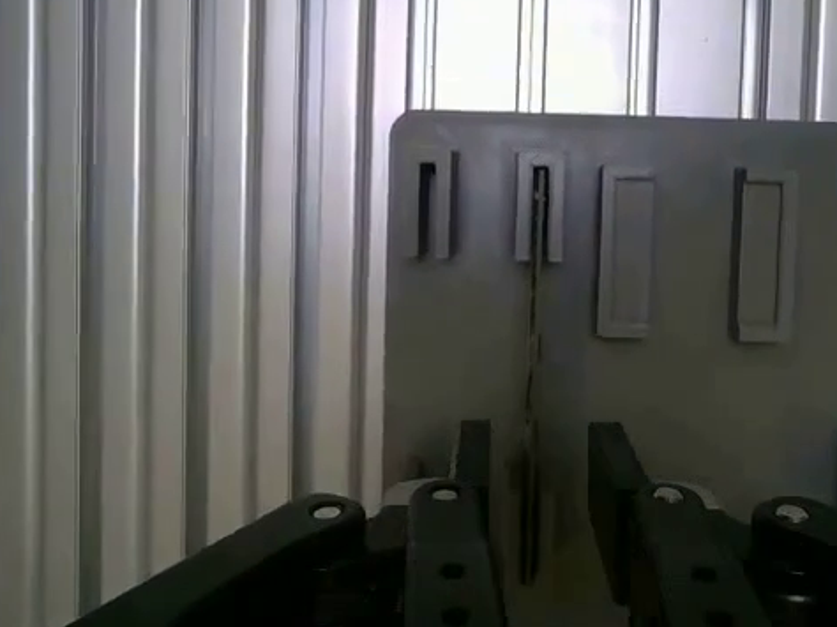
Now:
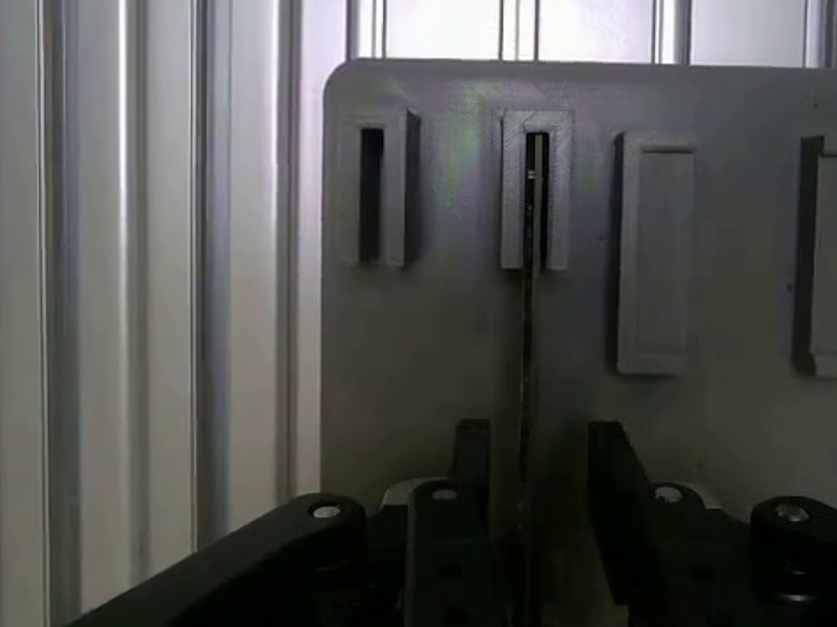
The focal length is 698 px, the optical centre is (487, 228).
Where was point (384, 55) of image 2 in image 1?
[432, 107]
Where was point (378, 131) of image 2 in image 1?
[431, 165]
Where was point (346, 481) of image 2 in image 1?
[403, 413]
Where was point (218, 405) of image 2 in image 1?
[308, 359]
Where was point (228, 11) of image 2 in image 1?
[320, 74]
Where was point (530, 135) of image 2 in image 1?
[536, 168]
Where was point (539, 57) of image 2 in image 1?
[544, 109]
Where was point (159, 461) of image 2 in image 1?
[266, 400]
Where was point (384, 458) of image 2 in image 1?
[429, 397]
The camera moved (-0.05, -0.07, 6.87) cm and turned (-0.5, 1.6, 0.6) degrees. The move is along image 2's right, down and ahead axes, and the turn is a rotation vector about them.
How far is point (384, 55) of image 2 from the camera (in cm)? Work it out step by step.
In image 1: (432, 107)
Lens distortion: small
Without the rotation = (432, 107) rotated by (0.5, -1.6, -0.6) degrees = (411, 101)
Disparity in y = 101 - 55 = 46 px
Pixels from centre = 101 - 228 = -127 px
Depth = (focal length * move down - pixels from centre * move ahead) / disparity = (698 * (-0.07) - (-127) * 6.87) / 46 = (-48.86 - (-872.49)) / 46 = 823.63 / 46 = 17.9 cm
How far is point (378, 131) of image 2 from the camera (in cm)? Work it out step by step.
In image 1: (431, 165)
Lens distortion: small
Without the rotation = (431, 165) rotated by (0.5, -1.6, -0.6) degrees = (411, 159)
Disparity in x = 411 - 378 = 33 px
Pixels from centre = 411 - 487 = -76 px
Depth = (focal length * move right - pixels from centre * move ahead) / disparity = (698 * (-0.05) - (-76) * 6.87) / 33 = (-34.9 - (-522.12)) / 33 = 487.22 / 33 = 14.8 cm
